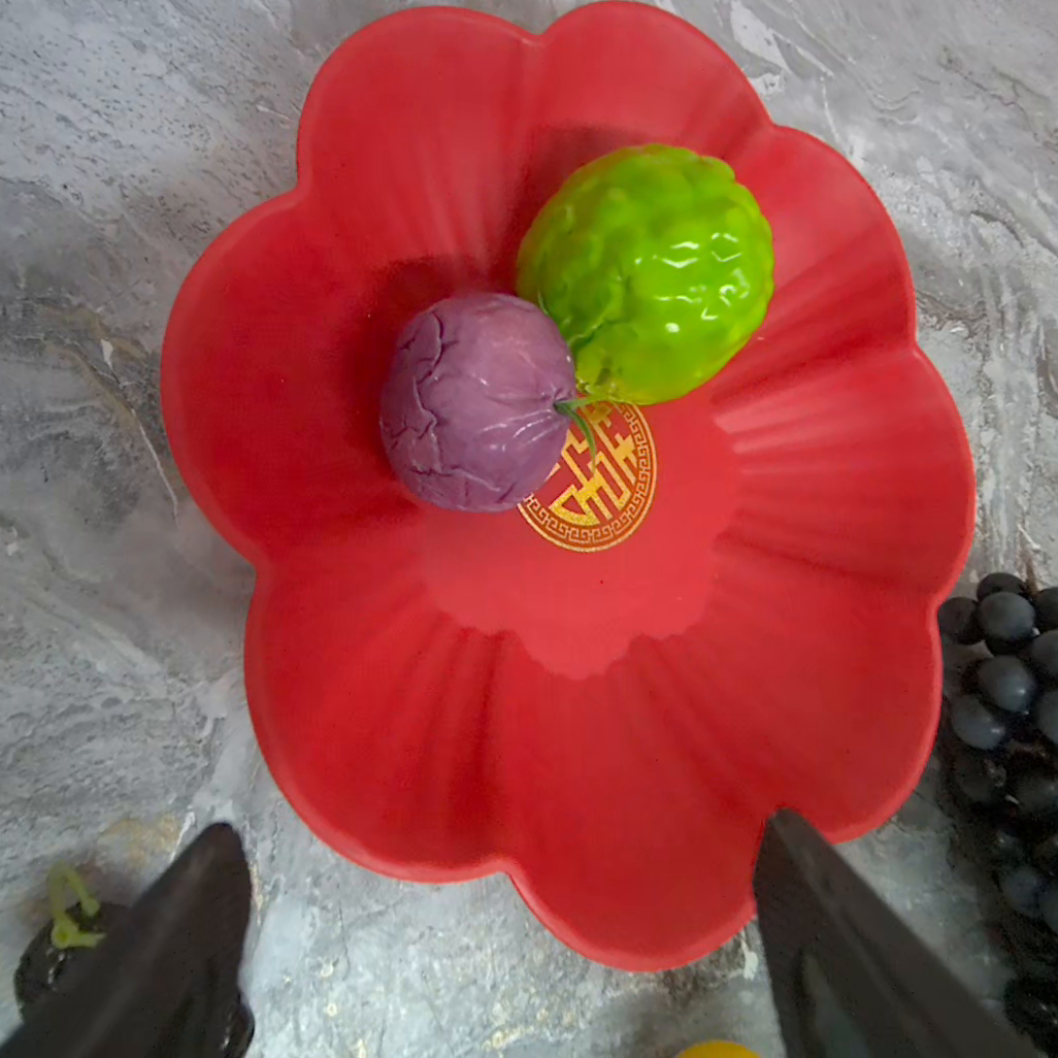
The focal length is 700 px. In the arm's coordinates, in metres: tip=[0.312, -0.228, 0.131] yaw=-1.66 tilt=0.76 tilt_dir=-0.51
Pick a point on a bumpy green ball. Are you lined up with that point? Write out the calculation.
Bumpy green ball: at (648, 248)
Spot straight below the gripper: (371, 756)
Error right in the image: about 0.063 m
Error up in the image: about 0.121 m
Image right, in the arm's axes = (cos(yaw), sin(yaw)) = (cos(-1.66), sin(-1.66)) = (-0.089, -0.996)
Image up, in the arm's axes = (-sin(yaw), cos(yaw)) = (0.996, -0.089)
Move = error right * image right + error up * image up = 0.063 * (-0.089, -0.996) + 0.121 * (0.996, -0.089) = (0.115, -0.074) m
Goal = tip + move = (0.312, -0.228) + (0.115, -0.074) = (0.427, -0.302) m
Length of the move = sqrt(0.115^2 + (-0.074)^2) = 0.137 m
Lined up (within 0.02 m)? 0.137 >= 0.02, so no
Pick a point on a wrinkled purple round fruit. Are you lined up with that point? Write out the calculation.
Wrinkled purple round fruit: at (483, 372)
Spot straight below the gripper: (371, 756)
Error right in the image: about 0.021 m
Error up in the image: about 0.087 m
Image right, in the arm's axes = (cos(yaw), sin(yaw)) = (cos(-1.66), sin(-1.66)) = (-0.089, -0.996)
Image up, in the arm's axes = (-sin(yaw), cos(yaw)) = (0.996, -0.089)
Move = error right * image right + error up * image up = 0.021 * (-0.089, -0.996) + 0.087 * (0.996, -0.089) = (0.085, -0.029) m
Goal = tip + move = (0.312, -0.228) + (0.085, -0.029) = (0.397, -0.257) m
Length of the move = sqrt(0.085^2 + (-0.029)^2) = 0.090 m
Lined up (within 0.02 m)? 0.090 >= 0.02, so no
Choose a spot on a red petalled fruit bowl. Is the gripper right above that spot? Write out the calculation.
Red petalled fruit bowl: at (552, 690)
Spot straight below the gripper: (371, 756)
Error right in the image: about 0.064 m
Error up in the image: about 0.010 m
Image right, in the arm's axes = (cos(yaw), sin(yaw)) = (cos(-1.66), sin(-1.66)) = (-0.089, -0.996)
Image up, in the arm's axes = (-sin(yaw), cos(yaw)) = (0.996, -0.089)
Move = error right * image right + error up * image up = 0.064 * (-0.089, -0.996) + 0.010 * (0.996, -0.089) = (0.004, -0.065) m
Goal = tip + move = (0.312, -0.228) + (0.004, -0.065) = (0.316, -0.293) m
Length of the move = sqrt(0.004^2 + (-0.065)^2) = 0.065 m
Lined up (within 0.02 m)? 0.065 >= 0.02, so no
